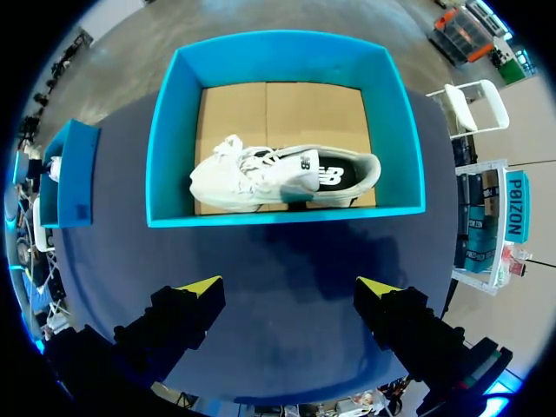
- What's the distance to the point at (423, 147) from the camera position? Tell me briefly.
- Around 0.350 metres.
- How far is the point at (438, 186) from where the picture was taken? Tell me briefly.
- About 0.355 metres.
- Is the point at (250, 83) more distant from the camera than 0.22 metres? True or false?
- true
